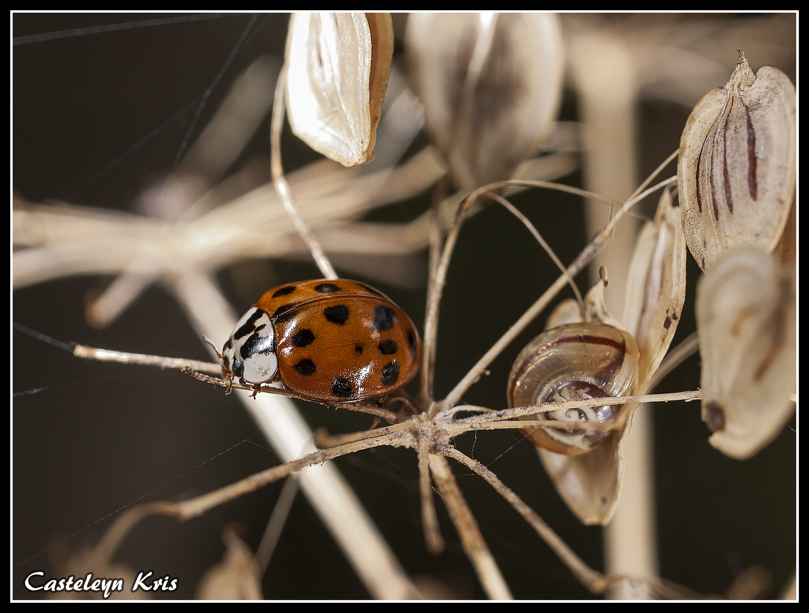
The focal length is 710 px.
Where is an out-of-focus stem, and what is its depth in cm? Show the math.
Pixel: (615, 182)
Edge pixels: (599, 36), (639, 594)
Size in pixels = sqrt((639 - 599)**2 + (594 - 36)**2) = 559 px
Physical size ~ 2.9 cm
Distance = focal length * physical size / size in pixels = 710 * 2.9 / 559 = 3.7 cm
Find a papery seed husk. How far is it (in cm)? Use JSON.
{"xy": [606, 457], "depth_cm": 2.4}
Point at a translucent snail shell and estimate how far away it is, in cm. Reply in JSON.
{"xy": [573, 379], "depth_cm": 2.2}
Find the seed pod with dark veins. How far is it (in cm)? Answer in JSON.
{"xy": [738, 163], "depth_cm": 2.1}
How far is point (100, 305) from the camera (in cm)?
3.7
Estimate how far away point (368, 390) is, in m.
0.025
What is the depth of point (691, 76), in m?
0.043
